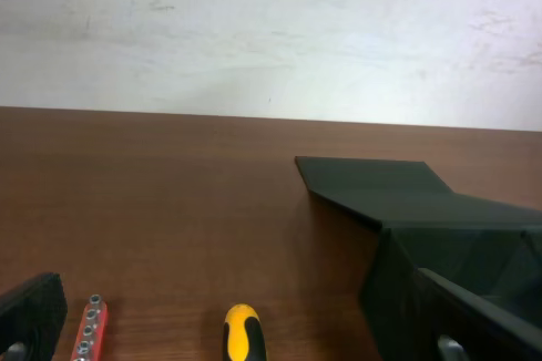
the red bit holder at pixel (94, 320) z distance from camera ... 25.4 centimetres
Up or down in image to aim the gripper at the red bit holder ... down
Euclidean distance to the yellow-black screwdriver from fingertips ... 16.3 centimetres
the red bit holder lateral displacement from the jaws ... 10.1 centimetres to the left
